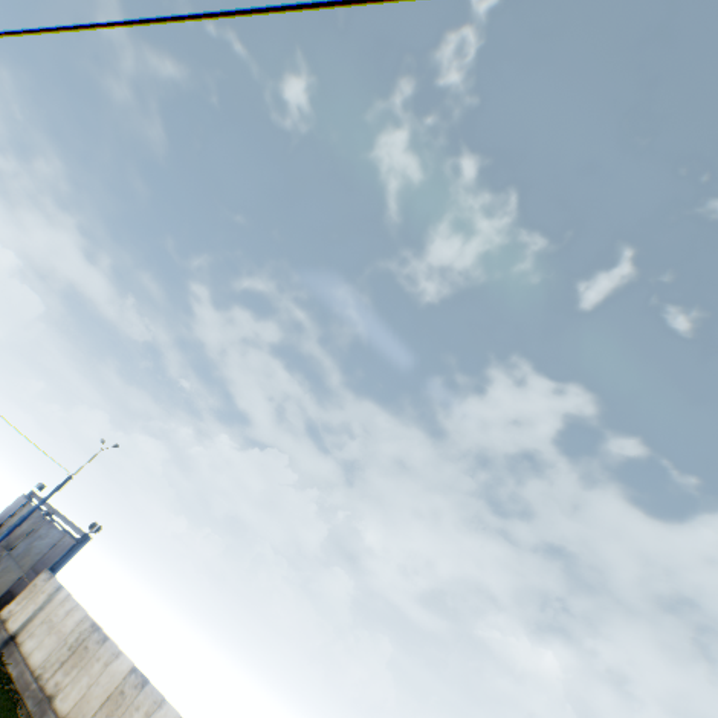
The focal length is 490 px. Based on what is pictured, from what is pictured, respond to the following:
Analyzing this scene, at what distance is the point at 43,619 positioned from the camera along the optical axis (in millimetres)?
21525

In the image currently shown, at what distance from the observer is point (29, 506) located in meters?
31.6

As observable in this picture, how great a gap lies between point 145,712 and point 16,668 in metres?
8.70

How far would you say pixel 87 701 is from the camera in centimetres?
1686

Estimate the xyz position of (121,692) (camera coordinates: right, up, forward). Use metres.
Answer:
(-8.95, -12.60, 16.67)

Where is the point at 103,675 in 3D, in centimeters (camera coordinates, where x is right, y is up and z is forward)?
(-1015, -1260, 1758)

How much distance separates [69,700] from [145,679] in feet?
11.8

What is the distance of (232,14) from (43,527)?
113 ft

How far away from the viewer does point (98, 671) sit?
1785 cm

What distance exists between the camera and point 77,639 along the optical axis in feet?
64.6

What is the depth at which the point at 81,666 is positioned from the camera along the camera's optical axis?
722 inches

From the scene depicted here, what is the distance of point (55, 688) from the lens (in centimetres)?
1794

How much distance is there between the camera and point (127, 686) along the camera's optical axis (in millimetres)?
16787

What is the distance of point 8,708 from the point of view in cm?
1634

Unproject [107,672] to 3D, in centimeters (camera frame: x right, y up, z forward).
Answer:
(-999, -1250, 1763)
